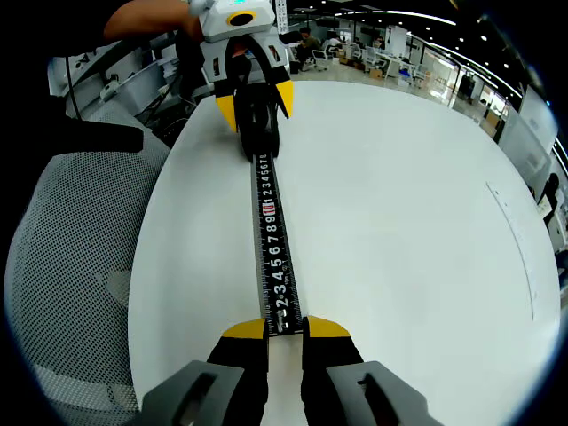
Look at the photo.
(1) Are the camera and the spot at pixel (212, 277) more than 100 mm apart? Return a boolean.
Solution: True
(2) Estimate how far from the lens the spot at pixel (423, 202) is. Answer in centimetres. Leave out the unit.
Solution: 18
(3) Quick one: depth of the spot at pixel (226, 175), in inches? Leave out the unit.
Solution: 8
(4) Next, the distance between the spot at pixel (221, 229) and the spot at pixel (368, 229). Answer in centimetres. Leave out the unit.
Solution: 13
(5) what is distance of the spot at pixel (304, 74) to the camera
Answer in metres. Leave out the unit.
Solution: 2.34
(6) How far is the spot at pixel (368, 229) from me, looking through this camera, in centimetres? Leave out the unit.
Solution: 16
